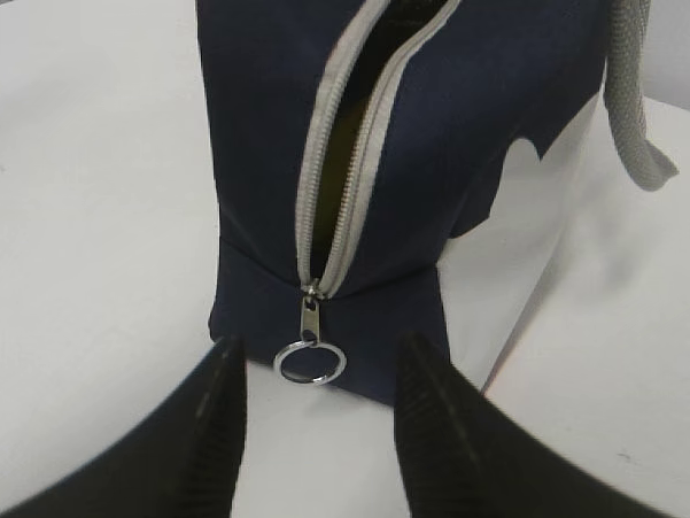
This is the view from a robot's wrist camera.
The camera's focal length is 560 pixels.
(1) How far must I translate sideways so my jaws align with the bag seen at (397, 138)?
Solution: Centering the tool tip on the bag seen at (397, 138) calls for a sideways translation of 25 mm right.
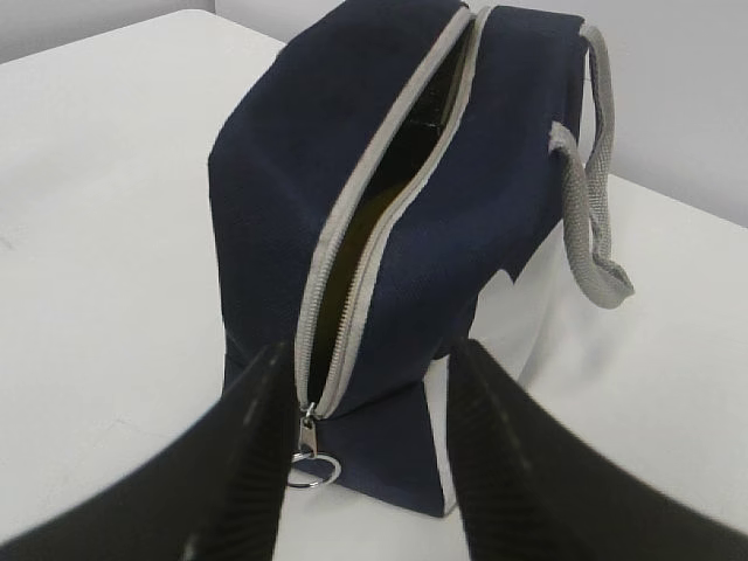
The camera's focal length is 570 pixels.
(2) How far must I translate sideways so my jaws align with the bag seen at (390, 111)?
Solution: Centering the tool tip on the bag seen at (390, 111) calls for a sideways translation of 11 mm right.
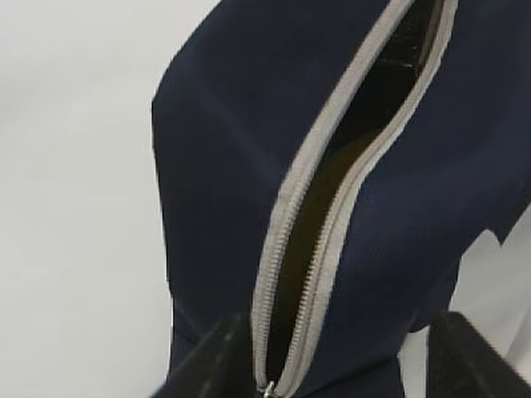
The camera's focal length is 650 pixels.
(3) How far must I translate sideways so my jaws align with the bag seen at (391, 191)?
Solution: Centering the tool tip on the bag seen at (391, 191) calls for a sideways translation of 18 mm right.
